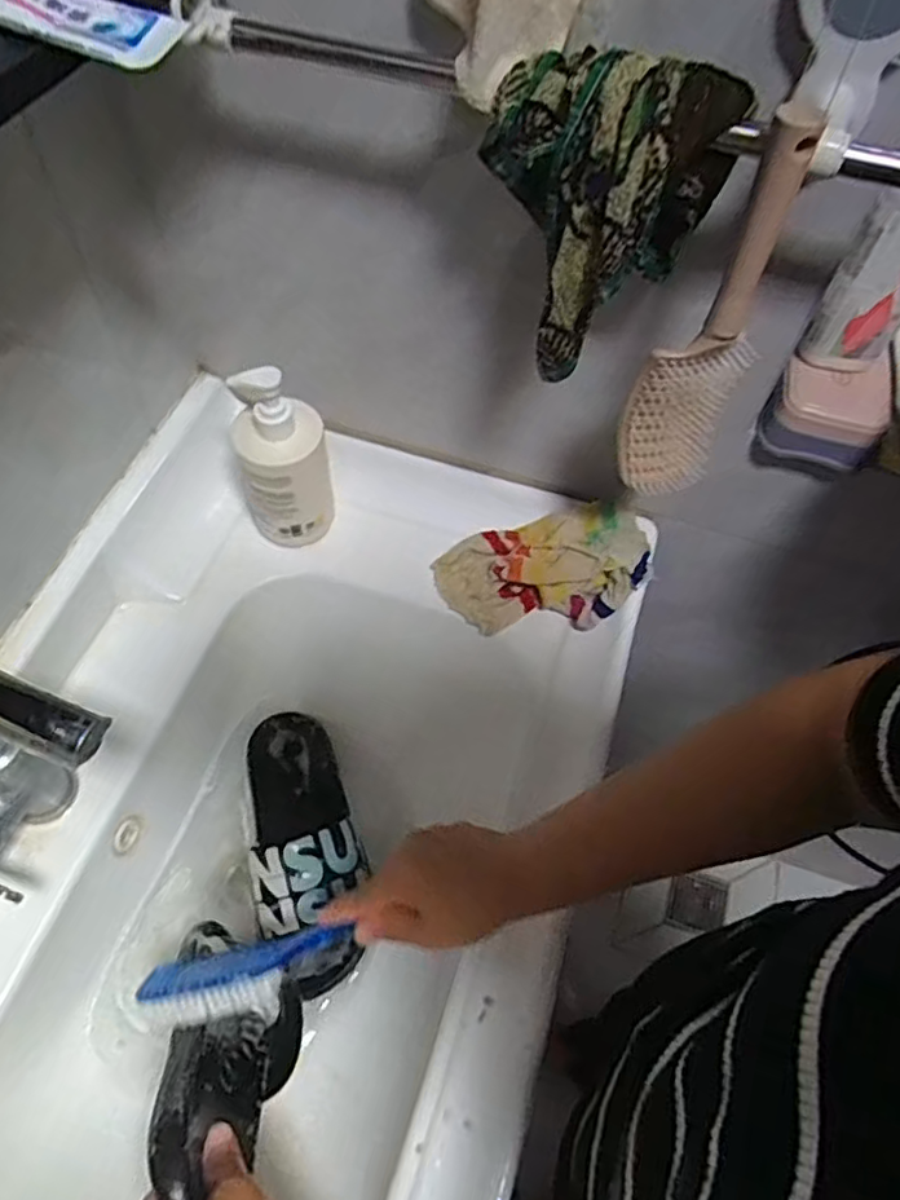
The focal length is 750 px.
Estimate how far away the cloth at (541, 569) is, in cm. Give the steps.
Opposite edges: (440, 599), (649, 541)
Physical size parallel to the image plane ~ 19.7 cm
Size in pixels = sqrt((649 - 440)**2 + (599 - 541)**2) = 217 px
Depth = focal length * physical size / size in pixels = 750 * 19.7 / 217 = 68.1 cm
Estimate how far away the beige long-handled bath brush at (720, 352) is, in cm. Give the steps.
Opposite edges: (812, 114), (636, 497)
Physical size parallel to the image plane ~ 25.7 cm
Size in pixels = sqrt((812 - 636)**2 + (497 - 114)**2) = 422 px
Depth = focal length * physical size / size in pixels = 750 * 25.7 / 422 = 45.7 cm
